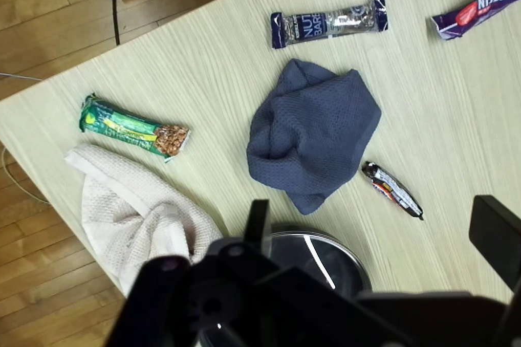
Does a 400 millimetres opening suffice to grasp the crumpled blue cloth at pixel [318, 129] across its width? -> yes
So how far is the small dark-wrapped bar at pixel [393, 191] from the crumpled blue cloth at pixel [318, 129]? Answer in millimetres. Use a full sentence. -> A straight line from the small dark-wrapped bar at pixel [393, 191] to the crumpled blue cloth at pixel [318, 129] would be 171 millimetres long.
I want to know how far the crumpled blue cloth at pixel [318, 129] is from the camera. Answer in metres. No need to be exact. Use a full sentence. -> Along the camera's viewing axis, the crumpled blue cloth at pixel [318, 129] is 0.52 metres out.
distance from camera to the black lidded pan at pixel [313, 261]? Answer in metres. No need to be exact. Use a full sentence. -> The camera is separated from the black lidded pan at pixel [313, 261] by 0.64 metres.
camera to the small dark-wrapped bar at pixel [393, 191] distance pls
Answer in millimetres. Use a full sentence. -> Relative to the camera, the small dark-wrapped bar at pixel [393, 191] sits at a depth of 599 millimetres.
